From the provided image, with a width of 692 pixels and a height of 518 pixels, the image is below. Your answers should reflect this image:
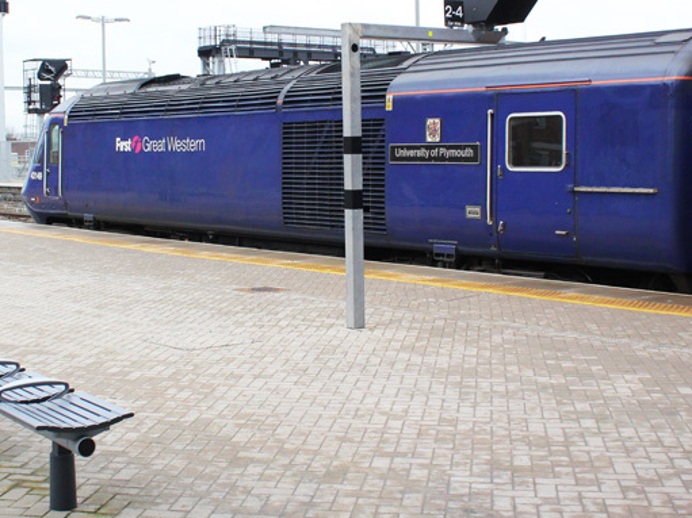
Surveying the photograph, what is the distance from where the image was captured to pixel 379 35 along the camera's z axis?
9.17 metres

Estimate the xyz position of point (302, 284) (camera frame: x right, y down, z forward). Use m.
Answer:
(-0.48, 0.29, 11.68)

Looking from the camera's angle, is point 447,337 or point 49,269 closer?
point 447,337

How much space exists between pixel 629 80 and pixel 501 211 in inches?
85.9

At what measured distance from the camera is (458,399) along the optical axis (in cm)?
651

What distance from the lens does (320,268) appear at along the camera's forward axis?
13048 millimetres

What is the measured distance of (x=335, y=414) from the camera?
6.21m

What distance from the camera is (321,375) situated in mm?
7228

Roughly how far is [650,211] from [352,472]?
591cm

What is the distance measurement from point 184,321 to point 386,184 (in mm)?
4371

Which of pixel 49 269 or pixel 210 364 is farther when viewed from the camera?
pixel 49 269

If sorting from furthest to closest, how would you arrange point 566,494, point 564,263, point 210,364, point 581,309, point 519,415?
point 564,263
point 581,309
point 210,364
point 519,415
point 566,494

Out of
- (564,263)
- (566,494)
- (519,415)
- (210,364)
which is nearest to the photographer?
(566,494)

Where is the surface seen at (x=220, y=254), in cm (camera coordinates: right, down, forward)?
(-178, -6, 1477)

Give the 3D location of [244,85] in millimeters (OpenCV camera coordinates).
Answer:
(-1577, -2692, 15935)

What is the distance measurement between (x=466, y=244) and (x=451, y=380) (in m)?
5.28

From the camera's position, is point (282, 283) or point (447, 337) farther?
point (282, 283)

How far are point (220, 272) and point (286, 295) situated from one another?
86.9 inches

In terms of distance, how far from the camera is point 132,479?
16.8 ft

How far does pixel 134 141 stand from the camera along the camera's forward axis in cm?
1829

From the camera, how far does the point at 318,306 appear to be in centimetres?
1015

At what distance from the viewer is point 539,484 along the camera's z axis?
4937 mm

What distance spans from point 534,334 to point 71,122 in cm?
1394
